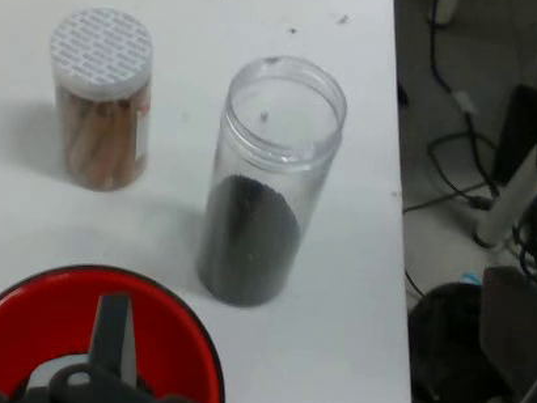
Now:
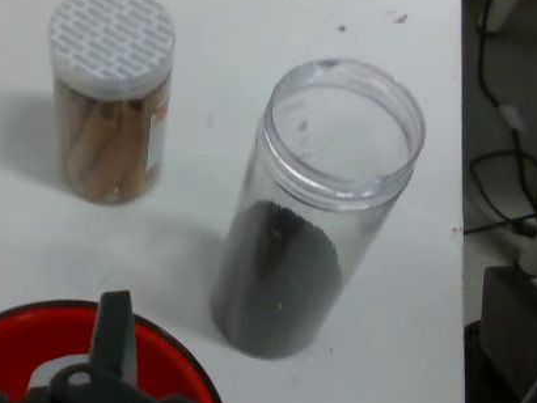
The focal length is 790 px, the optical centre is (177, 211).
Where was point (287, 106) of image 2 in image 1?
[243, 96]
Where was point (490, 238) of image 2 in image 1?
[448, 212]
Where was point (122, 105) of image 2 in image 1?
[113, 105]
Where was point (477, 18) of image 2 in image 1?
[427, 12]
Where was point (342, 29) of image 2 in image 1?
[293, 31]
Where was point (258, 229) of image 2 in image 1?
[229, 199]
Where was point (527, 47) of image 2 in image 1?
[474, 36]
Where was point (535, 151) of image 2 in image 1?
[486, 131]
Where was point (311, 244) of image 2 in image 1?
[270, 204]
